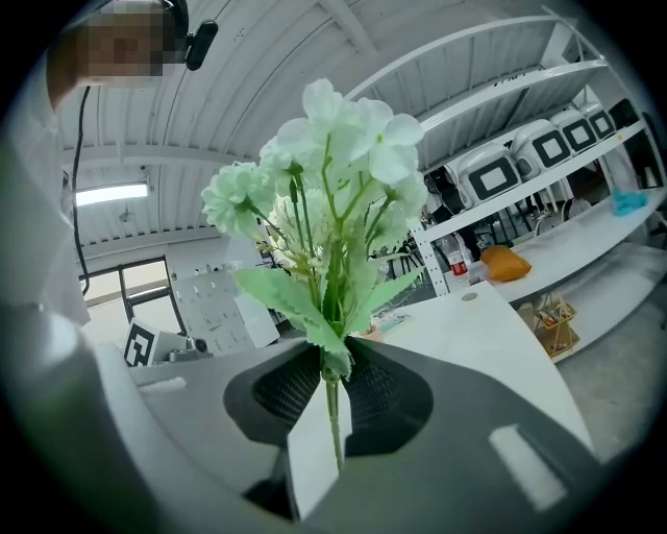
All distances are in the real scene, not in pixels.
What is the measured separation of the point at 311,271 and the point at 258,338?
318.7 cm

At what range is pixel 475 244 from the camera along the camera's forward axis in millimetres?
1613

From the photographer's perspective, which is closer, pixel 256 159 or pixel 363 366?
pixel 363 366

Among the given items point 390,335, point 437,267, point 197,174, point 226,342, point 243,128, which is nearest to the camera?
point 390,335

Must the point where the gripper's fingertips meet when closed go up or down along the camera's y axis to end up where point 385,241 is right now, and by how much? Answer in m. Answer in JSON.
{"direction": "up", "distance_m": 0.067}

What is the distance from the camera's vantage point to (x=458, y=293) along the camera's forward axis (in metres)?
0.513

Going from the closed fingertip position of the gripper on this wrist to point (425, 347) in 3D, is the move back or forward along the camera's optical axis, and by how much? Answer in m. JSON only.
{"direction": "forward", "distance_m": 0.233}

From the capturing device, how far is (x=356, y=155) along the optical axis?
0.249ft

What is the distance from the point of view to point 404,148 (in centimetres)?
7.3

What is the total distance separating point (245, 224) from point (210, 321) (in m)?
2.910

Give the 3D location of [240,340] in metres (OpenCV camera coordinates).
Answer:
(-1.630, 1.333, 2.318)

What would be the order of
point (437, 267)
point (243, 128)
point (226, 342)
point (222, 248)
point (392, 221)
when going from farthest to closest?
point (222, 248)
point (226, 342)
point (243, 128)
point (437, 267)
point (392, 221)

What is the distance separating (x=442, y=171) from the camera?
1.417 meters

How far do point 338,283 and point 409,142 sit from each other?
0.300 ft

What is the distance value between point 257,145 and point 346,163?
2347 mm

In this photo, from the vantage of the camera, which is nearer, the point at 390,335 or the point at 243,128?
the point at 390,335

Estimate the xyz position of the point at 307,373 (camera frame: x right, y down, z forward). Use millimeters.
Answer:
(-17, 71, 88)

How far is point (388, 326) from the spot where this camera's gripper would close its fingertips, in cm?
50.1

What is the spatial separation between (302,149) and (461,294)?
668 millimetres

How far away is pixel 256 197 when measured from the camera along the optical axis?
89 mm

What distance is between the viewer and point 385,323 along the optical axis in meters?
0.566

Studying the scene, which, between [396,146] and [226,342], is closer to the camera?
[396,146]

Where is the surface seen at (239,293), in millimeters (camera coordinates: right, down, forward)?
(-1757, 564, 2609)

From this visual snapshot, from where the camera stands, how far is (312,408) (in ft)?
0.937

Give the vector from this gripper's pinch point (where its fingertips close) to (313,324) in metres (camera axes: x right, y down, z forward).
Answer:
(-0.006, -0.018, -0.021)

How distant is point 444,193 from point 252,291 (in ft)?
6.335

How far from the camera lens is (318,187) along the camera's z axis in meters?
0.088
